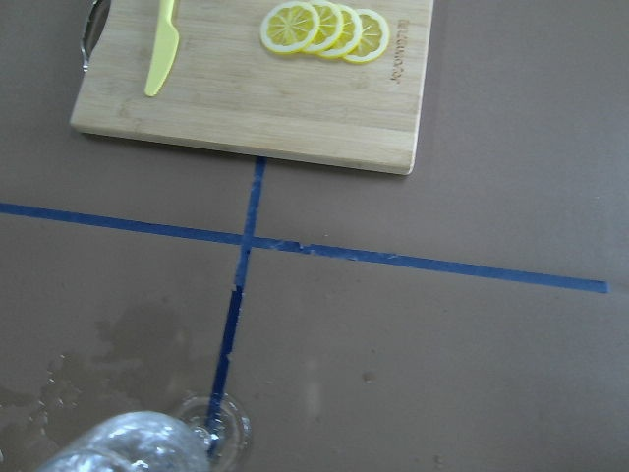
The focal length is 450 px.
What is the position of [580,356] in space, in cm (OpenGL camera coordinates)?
(23.0, -10.6, -39.4)

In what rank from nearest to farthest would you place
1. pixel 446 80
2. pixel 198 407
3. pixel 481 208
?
pixel 198 407 < pixel 481 208 < pixel 446 80

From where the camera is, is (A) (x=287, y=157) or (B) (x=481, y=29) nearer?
(A) (x=287, y=157)

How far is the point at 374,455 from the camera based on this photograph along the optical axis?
382 millimetres

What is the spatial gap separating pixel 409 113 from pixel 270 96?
0.133 m

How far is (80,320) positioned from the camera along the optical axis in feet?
1.351

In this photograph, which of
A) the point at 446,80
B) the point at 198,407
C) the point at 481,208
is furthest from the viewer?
the point at 446,80

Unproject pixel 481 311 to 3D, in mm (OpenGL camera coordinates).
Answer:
(147, -68, -405)

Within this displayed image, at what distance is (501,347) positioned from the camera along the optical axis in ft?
1.304

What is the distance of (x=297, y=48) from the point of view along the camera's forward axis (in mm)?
437

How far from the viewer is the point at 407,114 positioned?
43.2 cm

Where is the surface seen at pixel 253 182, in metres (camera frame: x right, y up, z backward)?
(-0.060, 0.050, -0.435)

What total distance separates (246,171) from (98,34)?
20.7cm

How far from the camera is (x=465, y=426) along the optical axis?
385 millimetres

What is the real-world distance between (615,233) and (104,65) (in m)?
0.509

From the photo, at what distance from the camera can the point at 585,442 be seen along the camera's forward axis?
1.245ft

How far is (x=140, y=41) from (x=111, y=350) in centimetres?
29.7

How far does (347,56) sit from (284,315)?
25.5 centimetres

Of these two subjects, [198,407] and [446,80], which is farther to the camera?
[446,80]

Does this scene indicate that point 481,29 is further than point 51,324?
Yes

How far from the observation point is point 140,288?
41.6cm

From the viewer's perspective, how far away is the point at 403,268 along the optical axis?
415 millimetres

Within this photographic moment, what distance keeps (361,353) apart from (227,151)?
224mm
